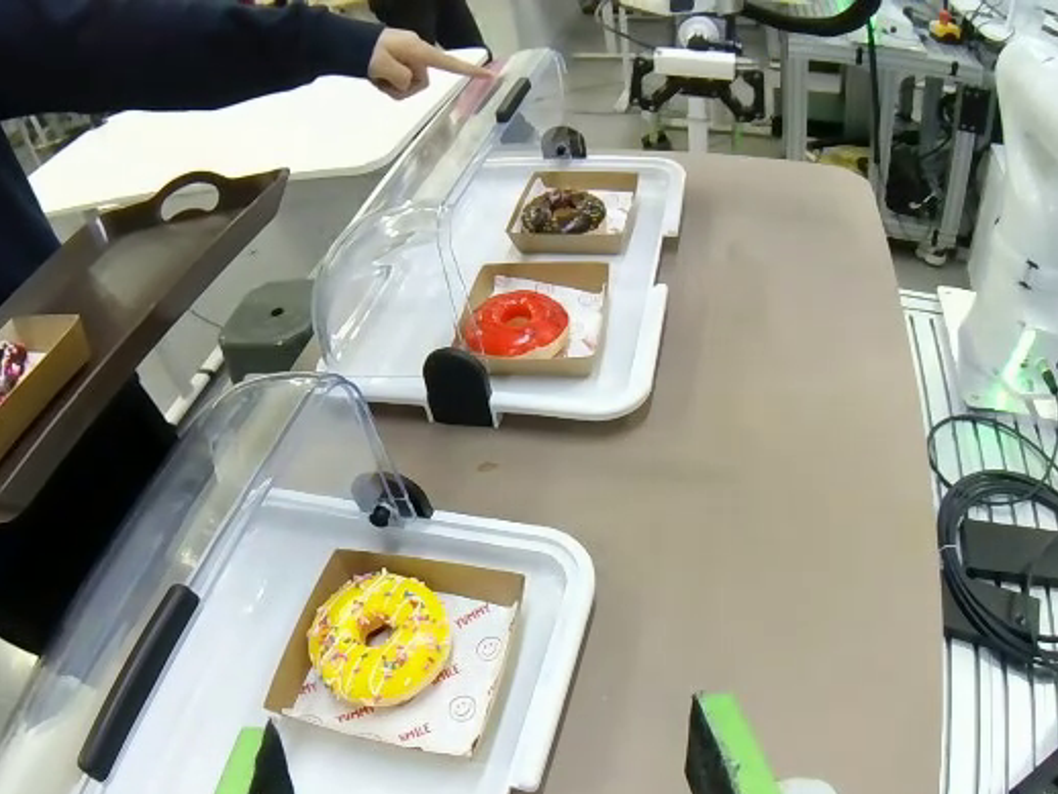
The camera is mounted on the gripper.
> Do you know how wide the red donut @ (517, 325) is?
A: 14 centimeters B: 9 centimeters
B
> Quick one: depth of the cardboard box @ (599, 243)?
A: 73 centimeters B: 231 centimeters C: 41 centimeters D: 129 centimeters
A
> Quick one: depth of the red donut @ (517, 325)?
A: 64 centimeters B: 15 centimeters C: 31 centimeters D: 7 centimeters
A
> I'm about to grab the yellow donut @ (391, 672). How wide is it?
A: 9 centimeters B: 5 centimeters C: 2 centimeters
A
